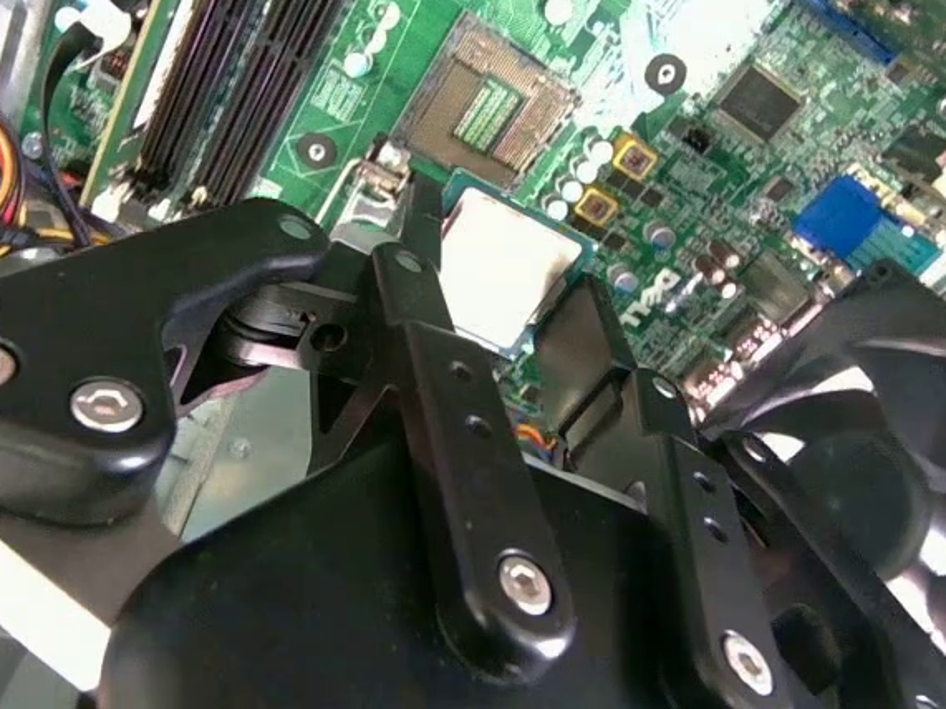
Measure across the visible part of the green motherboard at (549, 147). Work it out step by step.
Real size ≈ 19.2 cm
Endpoints: (270, 147), (895, 147)
Apparent size = 895 − 270 = 625 px
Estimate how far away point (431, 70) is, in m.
0.188
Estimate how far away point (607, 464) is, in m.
0.114
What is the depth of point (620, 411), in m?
0.120
